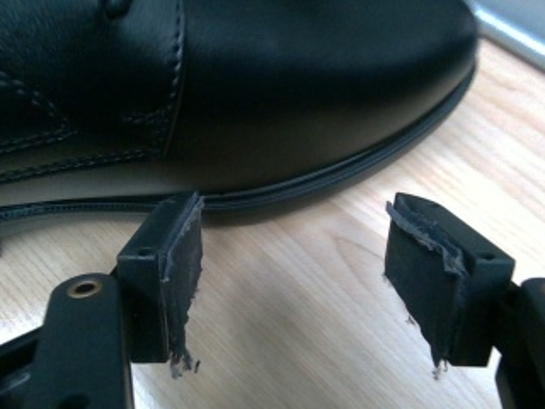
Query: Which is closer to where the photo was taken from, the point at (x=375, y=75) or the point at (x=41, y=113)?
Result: The point at (x=41, y=113).
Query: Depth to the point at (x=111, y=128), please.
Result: 0.095 m.
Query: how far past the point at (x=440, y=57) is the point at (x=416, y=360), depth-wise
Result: 0.022 m.
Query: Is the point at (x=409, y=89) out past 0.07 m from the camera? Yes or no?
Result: Yes.
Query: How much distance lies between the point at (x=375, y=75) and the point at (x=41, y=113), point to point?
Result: 0.093 m.
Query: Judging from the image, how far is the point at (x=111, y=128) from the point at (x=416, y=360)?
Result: 0.123 m.
